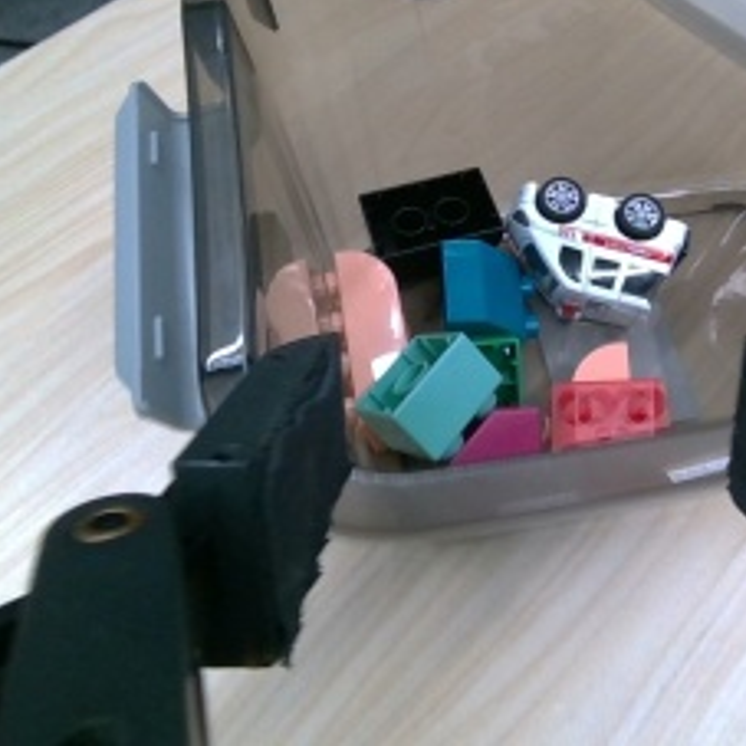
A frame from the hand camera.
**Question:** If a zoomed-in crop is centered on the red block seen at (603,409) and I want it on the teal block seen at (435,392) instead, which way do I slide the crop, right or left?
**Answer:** left

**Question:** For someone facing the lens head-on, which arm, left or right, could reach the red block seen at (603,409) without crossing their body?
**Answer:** left

